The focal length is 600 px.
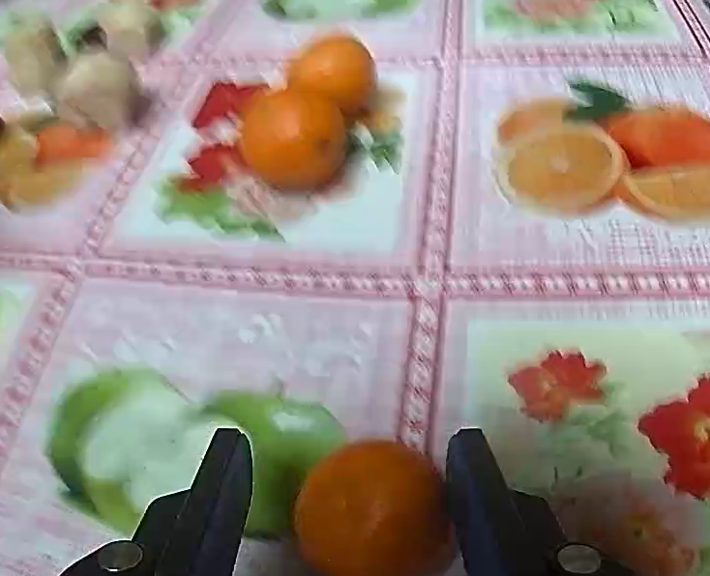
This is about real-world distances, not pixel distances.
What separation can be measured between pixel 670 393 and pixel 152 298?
0.505ft

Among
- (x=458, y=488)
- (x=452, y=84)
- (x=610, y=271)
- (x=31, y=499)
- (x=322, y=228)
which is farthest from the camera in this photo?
(x=452, y=84)

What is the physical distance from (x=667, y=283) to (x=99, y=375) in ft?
0.555

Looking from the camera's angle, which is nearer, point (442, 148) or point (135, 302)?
point (135, 302)

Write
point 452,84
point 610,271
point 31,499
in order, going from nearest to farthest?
point 31,499 < point 610,271 < point 452,84

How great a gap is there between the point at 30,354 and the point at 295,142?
0.361 feet

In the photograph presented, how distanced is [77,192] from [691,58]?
0.264 metres

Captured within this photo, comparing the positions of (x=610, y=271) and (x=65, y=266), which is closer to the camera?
(x=610, y=271)

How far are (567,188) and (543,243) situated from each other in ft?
0.083

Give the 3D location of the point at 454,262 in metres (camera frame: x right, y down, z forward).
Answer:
(0.029, -0.008, 0.175)

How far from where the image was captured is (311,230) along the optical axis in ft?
0.629

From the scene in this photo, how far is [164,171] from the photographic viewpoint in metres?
0.217

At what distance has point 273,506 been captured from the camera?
137 mm

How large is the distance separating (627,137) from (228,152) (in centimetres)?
14.9

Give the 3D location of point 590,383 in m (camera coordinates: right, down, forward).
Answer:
(0.061, 0.024, 0.143)

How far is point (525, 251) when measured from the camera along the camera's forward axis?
0.173 metres

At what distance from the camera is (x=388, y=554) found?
0.331 feet

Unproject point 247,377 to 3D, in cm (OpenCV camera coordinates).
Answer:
(-3.0, 2.5, 16.1)

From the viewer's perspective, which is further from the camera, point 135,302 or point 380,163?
point 380,163

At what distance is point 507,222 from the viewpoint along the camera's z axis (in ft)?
0.593

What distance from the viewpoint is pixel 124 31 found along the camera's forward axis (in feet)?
0.837

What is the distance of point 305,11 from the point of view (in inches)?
11.29

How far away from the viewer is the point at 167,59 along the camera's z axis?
0.885 ft
